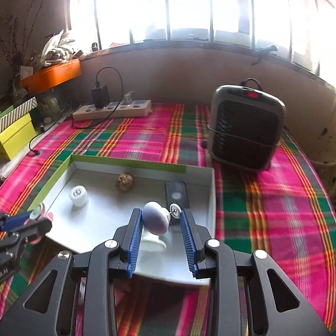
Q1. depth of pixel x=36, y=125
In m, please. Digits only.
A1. 0.448

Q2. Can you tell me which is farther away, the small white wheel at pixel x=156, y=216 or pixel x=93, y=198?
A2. pixel x=93, y=198

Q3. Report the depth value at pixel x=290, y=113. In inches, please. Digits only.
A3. 16.9

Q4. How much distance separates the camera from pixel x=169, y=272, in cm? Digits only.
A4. 14.3

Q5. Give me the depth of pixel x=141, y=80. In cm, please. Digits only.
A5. 49.9

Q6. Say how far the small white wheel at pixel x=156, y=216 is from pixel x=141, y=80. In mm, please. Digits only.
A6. 529

